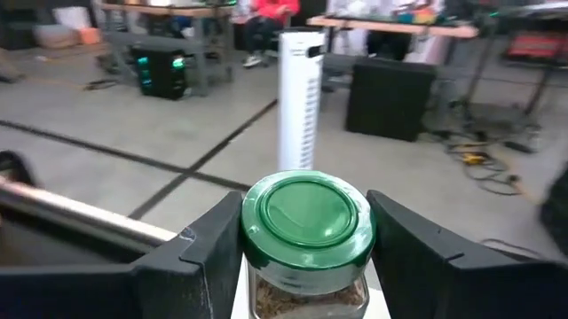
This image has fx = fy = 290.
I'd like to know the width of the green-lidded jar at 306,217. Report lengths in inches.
1.6 inches.

